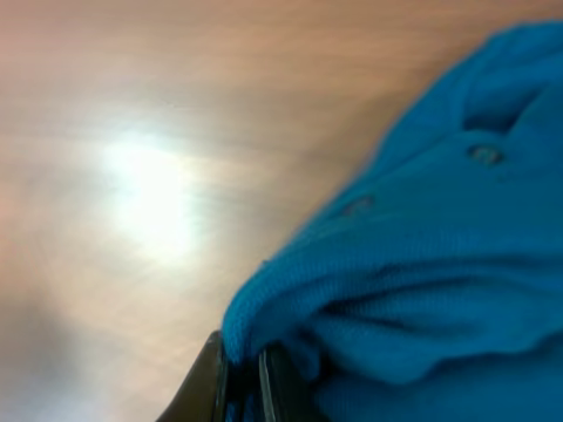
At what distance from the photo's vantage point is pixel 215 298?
26.1cm

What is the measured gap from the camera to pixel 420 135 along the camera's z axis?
20.5cm

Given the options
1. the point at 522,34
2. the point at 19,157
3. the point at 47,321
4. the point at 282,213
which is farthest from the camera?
the point at 19,157

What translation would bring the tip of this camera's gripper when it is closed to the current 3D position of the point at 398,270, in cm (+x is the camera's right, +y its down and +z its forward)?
(6.1, -0.7, 8.5)

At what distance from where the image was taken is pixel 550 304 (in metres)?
0.179

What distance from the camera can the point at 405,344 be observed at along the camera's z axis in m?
0.176

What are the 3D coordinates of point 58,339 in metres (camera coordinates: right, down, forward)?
(-0.177, 0.102, 0.285)

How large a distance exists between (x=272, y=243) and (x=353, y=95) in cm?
11.4

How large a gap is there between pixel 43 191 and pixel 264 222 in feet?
0.661

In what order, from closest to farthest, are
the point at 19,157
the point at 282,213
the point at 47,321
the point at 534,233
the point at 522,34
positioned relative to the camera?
the point at 534,233 → the point at 522,34 → the point at 282,213 → the point at 47,321 → the point at 19,157

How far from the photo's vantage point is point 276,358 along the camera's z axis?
0.249 ft

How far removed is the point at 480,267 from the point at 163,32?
287 mm

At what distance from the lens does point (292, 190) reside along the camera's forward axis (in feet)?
0.855

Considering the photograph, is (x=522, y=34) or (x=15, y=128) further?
(x=15, y=128)

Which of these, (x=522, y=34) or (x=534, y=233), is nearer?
(x=534, y=233)

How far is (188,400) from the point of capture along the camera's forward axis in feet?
0.195

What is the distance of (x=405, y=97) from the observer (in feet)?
0.829

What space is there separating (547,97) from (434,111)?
48 millimetres

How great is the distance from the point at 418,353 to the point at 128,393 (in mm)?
204

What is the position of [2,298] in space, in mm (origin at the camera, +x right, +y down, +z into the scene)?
(-238, 75, 305)

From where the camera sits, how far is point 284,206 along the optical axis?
260mm

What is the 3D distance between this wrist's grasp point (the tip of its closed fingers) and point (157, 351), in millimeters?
199

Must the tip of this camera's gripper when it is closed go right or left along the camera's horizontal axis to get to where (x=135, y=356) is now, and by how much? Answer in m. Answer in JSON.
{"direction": "left", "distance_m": 0.098}

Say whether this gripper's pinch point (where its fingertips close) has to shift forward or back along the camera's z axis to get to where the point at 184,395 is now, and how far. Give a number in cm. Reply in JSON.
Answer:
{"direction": "back", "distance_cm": 3.4}

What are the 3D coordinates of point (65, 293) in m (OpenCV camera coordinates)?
(-0.174, 0.066, 0.291)

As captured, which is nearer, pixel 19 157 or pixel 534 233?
pixel 534 233

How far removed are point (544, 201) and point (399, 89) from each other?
113 mm
